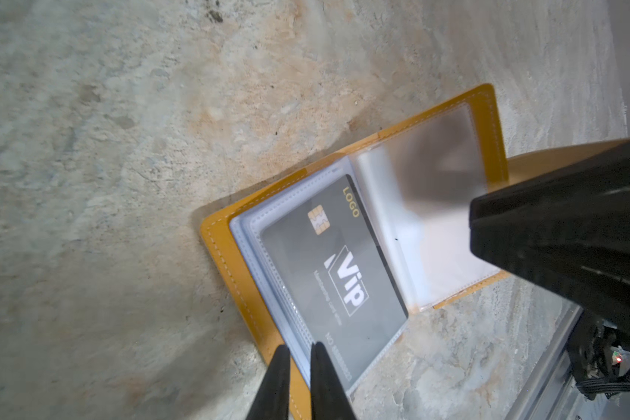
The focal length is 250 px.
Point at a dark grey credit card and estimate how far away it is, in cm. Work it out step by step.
Pixel: (320, 244)
Endpoints: (303, 203), (380, 351)
Apparent size = sqrt((380 - 303)^2 + (351 - 203)^2) = 167 px
Real size ≈ 8.5 cm
Depth = focal length * real size / apparent size = 250 * 8.5 / 167 = 12.7 cm
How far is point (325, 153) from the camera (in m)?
0.14
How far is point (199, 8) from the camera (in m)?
0.11
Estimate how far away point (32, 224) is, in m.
0.08
